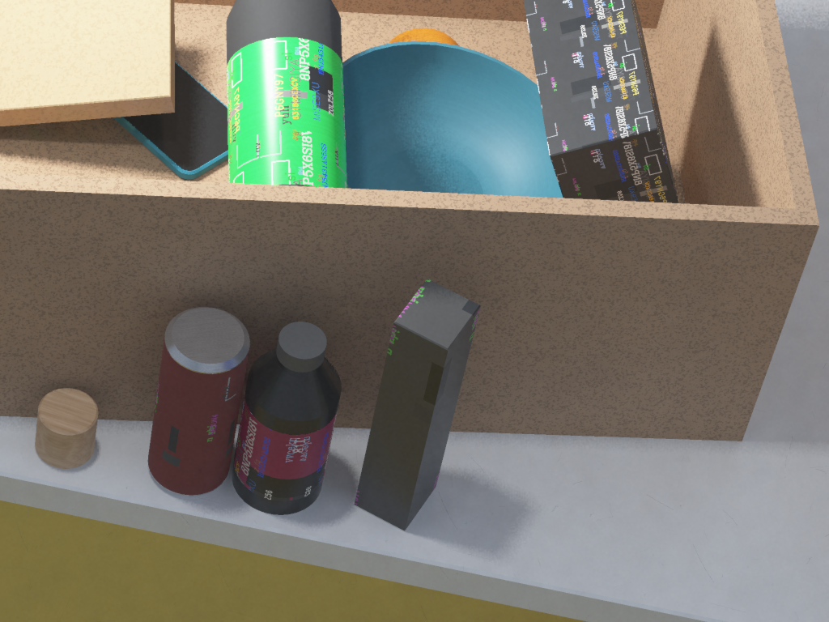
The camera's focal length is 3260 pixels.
[request] Camera distance of the bottle located at column 286, row 423, in meters?
[reply] 2.03 meters.
[request] Find the depth of the bowl located at column 444, row 123. Measure in meters.
[reply] 2.25 meters.
[request] How far does the can located at column 197, row 400 lie from the point of view of this shot, in meters?
[reply] 2.02 meters.
[request] distance from camera to pixel column 718, row 415, in meters?
[reply] 2.18 meters.
